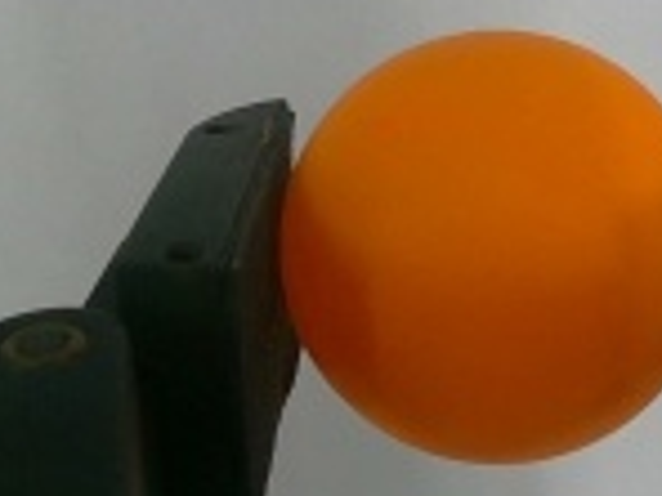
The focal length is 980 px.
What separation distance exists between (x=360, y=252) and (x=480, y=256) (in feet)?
0.035

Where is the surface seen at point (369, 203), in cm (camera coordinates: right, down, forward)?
(0.4, -0.4, 8.5)

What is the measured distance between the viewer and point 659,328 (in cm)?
8.4

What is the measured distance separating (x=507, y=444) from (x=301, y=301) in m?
0.023

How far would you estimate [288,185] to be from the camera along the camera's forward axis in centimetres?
9.6

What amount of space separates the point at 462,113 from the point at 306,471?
0.461 feet

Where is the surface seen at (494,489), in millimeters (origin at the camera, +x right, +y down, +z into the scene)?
(35, 51, 204)

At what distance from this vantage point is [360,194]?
8.6 cm

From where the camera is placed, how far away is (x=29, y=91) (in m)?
0.208

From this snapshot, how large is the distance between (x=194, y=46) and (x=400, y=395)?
129 mm

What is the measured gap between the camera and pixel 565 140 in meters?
0.082

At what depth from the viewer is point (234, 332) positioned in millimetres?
76

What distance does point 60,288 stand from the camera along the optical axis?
0.213 metres

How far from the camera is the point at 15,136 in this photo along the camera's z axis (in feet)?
0.688

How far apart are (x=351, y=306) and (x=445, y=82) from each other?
22 mm

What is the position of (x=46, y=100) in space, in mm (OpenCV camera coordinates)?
(-58, -31, 207)

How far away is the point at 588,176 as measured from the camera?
0.081m
